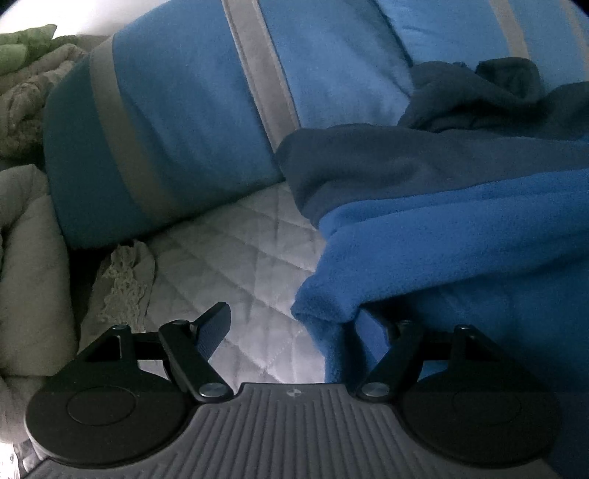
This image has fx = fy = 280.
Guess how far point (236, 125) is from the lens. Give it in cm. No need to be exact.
30

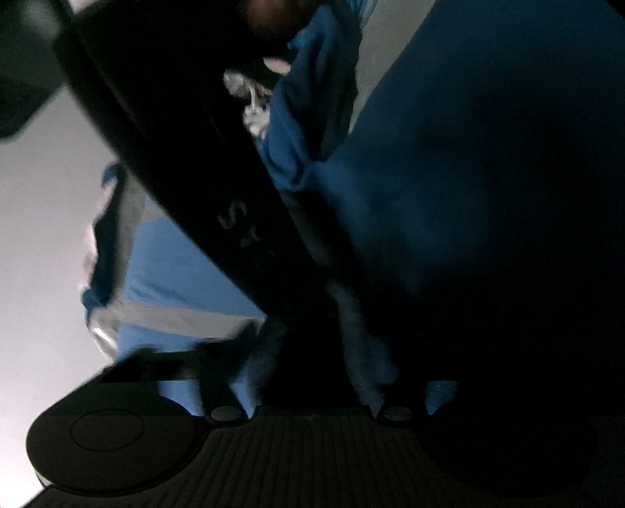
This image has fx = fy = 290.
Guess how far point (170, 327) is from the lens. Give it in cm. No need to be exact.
45

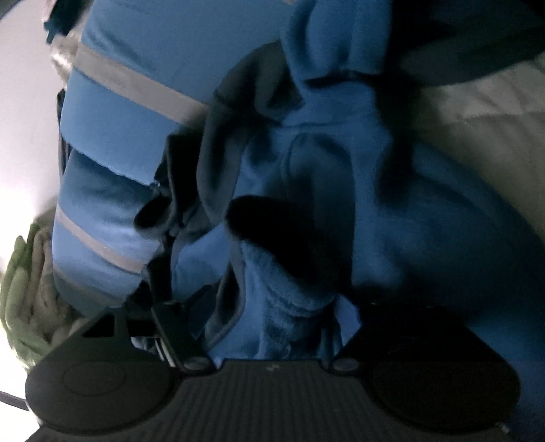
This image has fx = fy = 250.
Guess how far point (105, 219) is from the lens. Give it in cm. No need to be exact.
44

